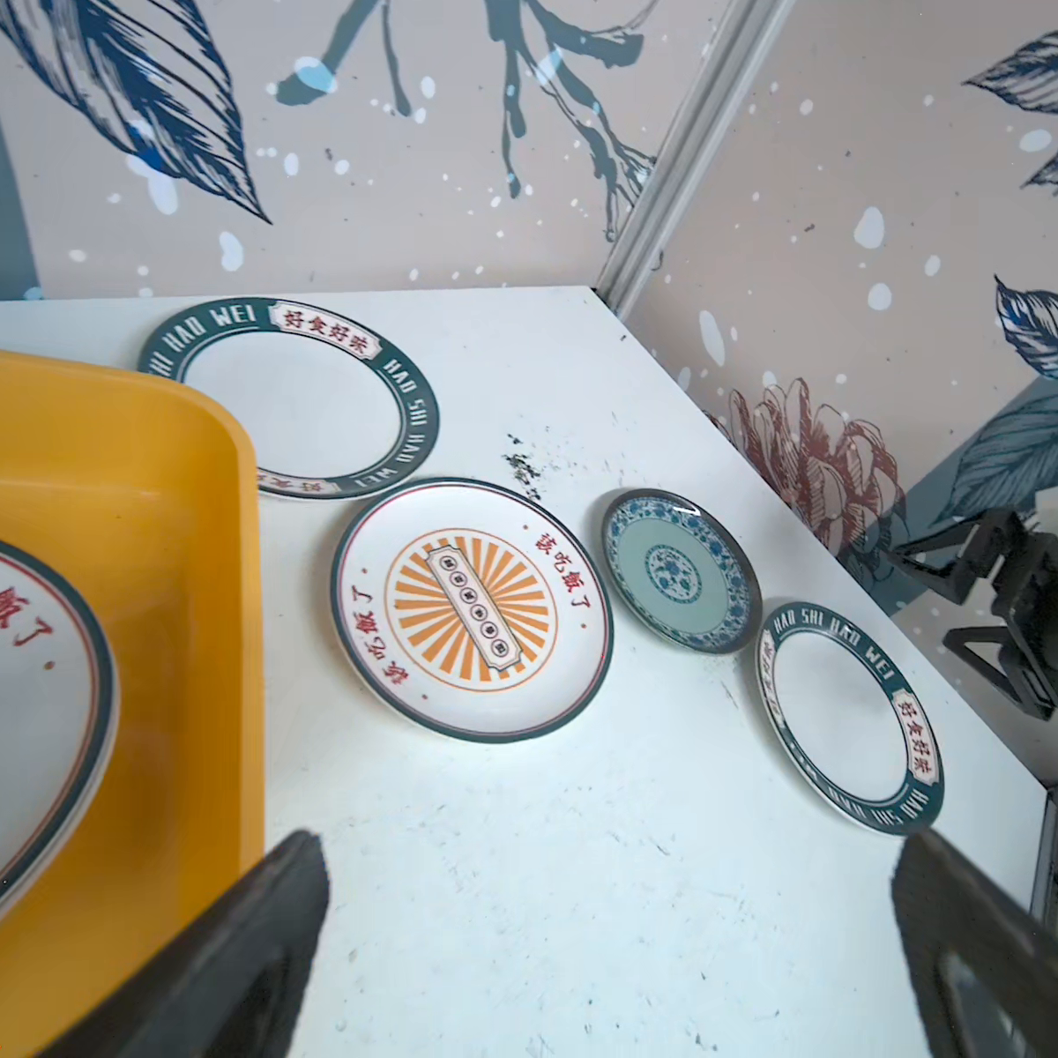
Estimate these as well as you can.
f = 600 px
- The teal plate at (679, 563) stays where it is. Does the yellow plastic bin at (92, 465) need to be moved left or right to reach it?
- right
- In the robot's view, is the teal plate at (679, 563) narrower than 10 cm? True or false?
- false
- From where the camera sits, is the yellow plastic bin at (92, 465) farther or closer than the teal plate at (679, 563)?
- closer
